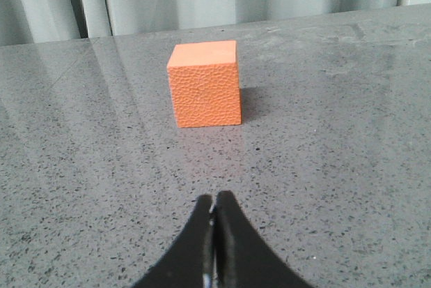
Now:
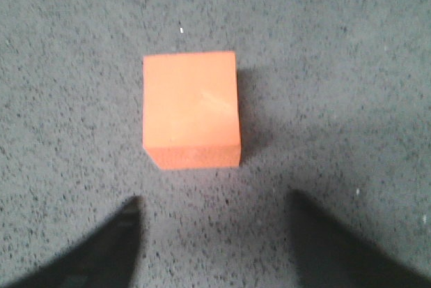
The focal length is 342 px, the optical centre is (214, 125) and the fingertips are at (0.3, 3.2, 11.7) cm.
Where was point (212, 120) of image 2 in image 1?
[217, 56]
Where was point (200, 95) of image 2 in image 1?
[210, 52]
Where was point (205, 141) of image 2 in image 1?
[210, 62]
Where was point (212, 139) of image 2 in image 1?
[216, 62]
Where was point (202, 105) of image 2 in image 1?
[211, 53]
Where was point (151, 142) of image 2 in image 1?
[173, 65]
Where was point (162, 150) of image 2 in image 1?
[179, 70]
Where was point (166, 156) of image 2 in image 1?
[182, 88]
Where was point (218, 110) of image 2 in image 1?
[222, 54]
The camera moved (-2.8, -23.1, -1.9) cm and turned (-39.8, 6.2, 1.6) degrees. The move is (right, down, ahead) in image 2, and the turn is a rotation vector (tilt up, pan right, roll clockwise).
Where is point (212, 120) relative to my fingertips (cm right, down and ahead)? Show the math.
In image 1: (217, 56)
Lens distortion: small
Corrected for the turn = (217, 56) rotated by (39.8, -6.2, -1.6) degrees = (161, -302)
Shift in y = -302 − 120 = -422 px
Pixels from centre = -302 − 125 = -427 px
Depth = (focal length × move down − pixels from centre × move ahead) ÷ shift = (342 × (-23.1) − (-427) × (-1.9)) ÷ (-422) = (-7900.2 − 811.3) ÷ (-422) = -8711.5 ÷ (-422) = 20.6 cm
Right of the camera = (x − centre x) × depth ÷ focal length = (212 − 214) × 20.6 ÷ 342 = -0.1 cm
Down from the camera = (y − centre y) × depth ÷ focal length = (120 − 125) × 20.6 ÷ 342 = -0.3 cm
Offset = (right, down, depth) − fingertips = (-0.1, -0.3, 20.6) − (0.3, 3.2, 11.7) = (-0.4, -3.5, 8.9) cm
Is that point where the fingertips would close? no
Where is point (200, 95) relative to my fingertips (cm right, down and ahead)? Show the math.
In image 1: (210, 52)
Lens distortion: small
Corrected for the turn = (210, 52) rotated by (39.8, -6.2, -1.6) degrees = (149, -313)
Shift in y = -313 − 95 = -408 px
Pixels from centre = -313 − 125 = -438 px
Depth = (focal length × move down − pixels from centre × move ahead) ÷ shift = (342 × (-23.1) − (-438) × (-1.9)) ÷ (-408) = (-7900.2 − 832.2) ÷ (-408) = -8732.4 ÷ (-408) = 21.4 cm
Right of the camera = (x − centre x) × depth ÷ focal length = (200 − 214) × 21.4 ÷ 342 = -0.9 cm
Down from the camera = (y − centre y) × depth ÷ focal length = (95 − 125) × 21.4 ÷ 342 = -1.9 cm
Offset = (right, down, depth) − fingertips = (-0.9, -1.9, 21.4) − (0.3, 3.2, 11.7) = (-1.2, -5.1, 9.7) cm
Is that point where the fingertips would close? no
